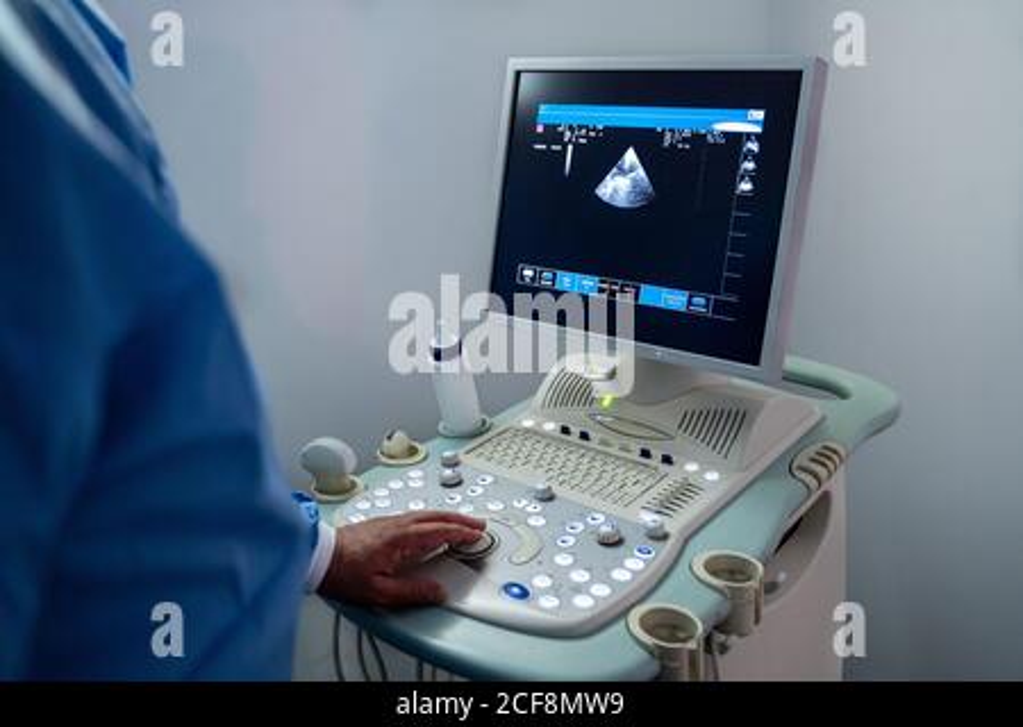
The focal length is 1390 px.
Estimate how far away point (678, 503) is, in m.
1.399
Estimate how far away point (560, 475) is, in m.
1.466
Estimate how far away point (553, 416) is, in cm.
159.7
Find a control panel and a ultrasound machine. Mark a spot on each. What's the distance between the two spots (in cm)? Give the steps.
Control panel: at (587, 496), depth ≈ 142.4 cm
Ultrasound machine: at (660, 448), depth ≈ 150.1 cm
Gap in the image plane ≈ 9.4 cm
Depth gap = 150.1 − 142.4 = 7.7 cm
Distance = √(gap in the image plane² + depth gap²) = √(9.4² + 7.7²) = 12.2 cm
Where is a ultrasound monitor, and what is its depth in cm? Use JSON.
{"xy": [662, 196], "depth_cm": 146.0}
